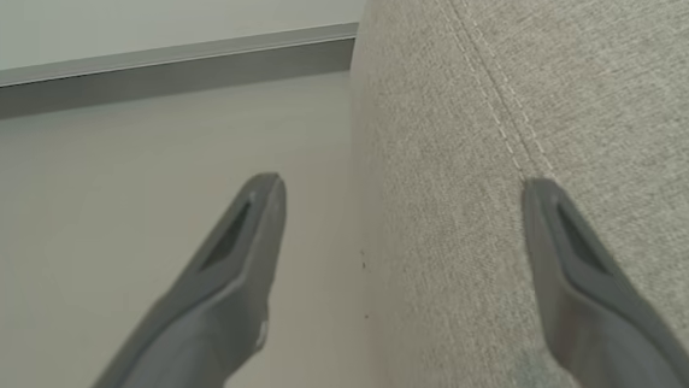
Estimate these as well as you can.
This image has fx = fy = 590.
Seen from the camera, the spot at pixel <313, 39> lies at a depth of 65.0 cm.
Seen from the camera, the spot at pixel <45, 57> lies further off than the spot at pixel <451, 141> by about 42.1 cm.
The distance between the lens and the spot at pixel <464, 322> is 17.8 cm.
When the spot at pixel <139, 139> and the spot at pixel <659, 15> are compared by camera distance, the farther is the spot at pixel <139, 139>.
